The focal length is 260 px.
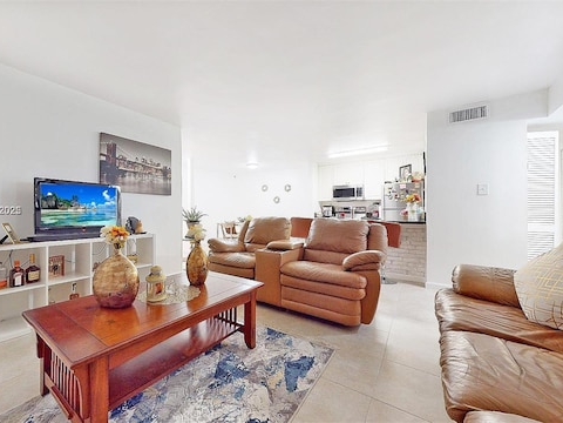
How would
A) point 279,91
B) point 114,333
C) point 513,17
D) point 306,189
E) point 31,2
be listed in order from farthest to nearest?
point 306,189 → point 279,91 → point 513,17 → point 31,2 → point 114,333

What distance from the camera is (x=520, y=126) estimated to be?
337 cm

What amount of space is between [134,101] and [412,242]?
13.5ft

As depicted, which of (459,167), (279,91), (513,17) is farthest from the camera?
(459,167)

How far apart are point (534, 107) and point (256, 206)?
5.83 m

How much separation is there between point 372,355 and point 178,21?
8.64 ft

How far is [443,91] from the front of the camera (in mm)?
3069

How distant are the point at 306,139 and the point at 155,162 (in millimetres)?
2596

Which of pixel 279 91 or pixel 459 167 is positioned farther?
pixel 459 167

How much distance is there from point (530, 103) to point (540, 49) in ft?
3.61

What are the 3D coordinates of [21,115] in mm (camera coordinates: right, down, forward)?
(-2393, -879, 2113)

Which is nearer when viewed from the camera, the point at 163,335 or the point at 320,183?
the point at 163,335

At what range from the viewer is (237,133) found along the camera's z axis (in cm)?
422

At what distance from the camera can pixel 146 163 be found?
3269 mm

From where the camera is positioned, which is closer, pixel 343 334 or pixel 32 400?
pixel 32 400

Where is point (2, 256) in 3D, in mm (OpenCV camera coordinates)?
(-2391, 387, 1948)

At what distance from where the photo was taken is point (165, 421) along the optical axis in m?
1.20

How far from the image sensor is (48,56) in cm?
193

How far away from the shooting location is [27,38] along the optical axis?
1698mm

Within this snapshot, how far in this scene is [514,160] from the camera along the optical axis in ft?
11.1

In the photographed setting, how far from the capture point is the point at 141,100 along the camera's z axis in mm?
2826

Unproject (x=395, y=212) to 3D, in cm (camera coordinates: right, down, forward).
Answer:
(227, 1, 585)

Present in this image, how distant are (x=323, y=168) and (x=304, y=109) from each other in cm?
383
